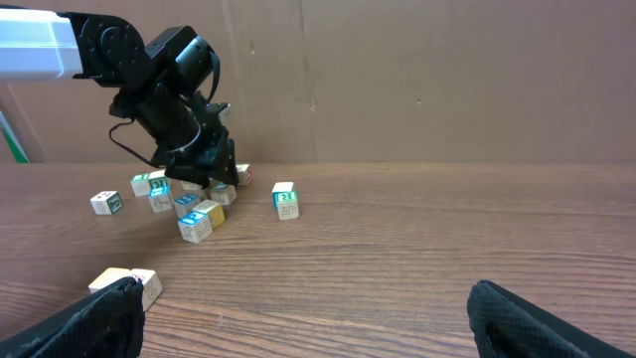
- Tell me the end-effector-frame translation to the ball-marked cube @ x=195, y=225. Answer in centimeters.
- 16.2 centimetres to the left, then 16.5 centimetres down, then 29.2 centimetres forward
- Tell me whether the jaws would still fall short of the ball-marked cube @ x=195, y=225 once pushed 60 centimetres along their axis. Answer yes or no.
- No
